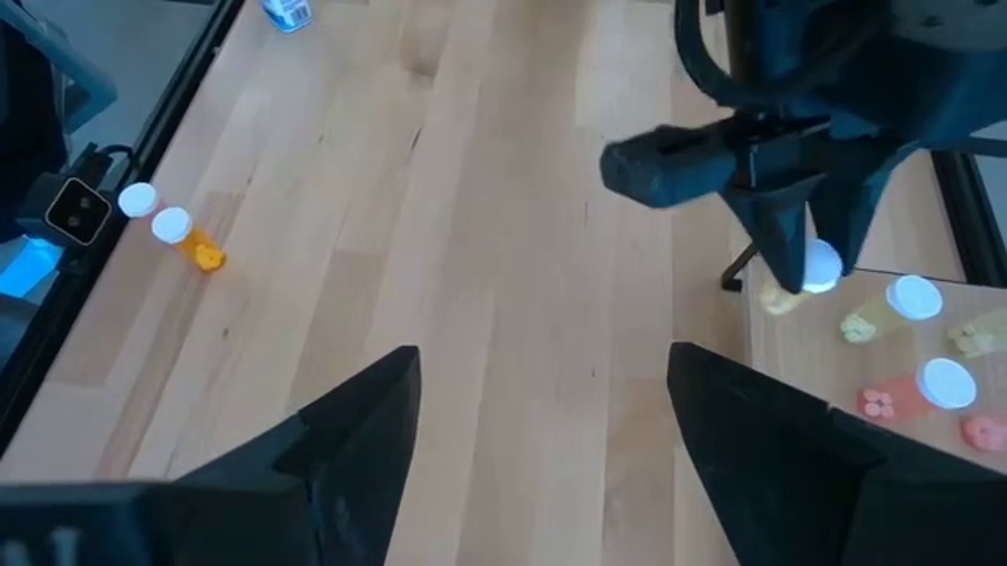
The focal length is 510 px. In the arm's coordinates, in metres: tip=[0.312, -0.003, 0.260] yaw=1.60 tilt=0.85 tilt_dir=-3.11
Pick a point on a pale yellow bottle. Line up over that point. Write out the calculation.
Pale yellow bottle: at (910, 301)
Going straight down, the gripper lands at: (518, 494)
Error right in the picture ≈ 0.226 m
Error up in the picture ≈ 0.094 m
Picture right, in the arm's axes = (cos(yaw), sin(yaw)) = (cos(1.60), sin(1.60)) = (-0.029, 1.000)
Picture up, in the arm's axes = (-sin(yaw), cos(yaw)) = (-1.000, -0.029)
Move = error right * picture right + error up * picture up = 0.226 * (-0.029, 1.000) + 0.094 * (-1.000, -0.029) = (-0.101, 0.223) m
New position = tip + move = (0.312, -0.003) + (-0.101, 0.223) = (0.211, 0.220) m
Length of the move = sqrt((-0.101)^2 + 0.223^2) = 0.245 m
Lined up to begin with (within 0.02 m)? 0.245 >= 0.02, so no
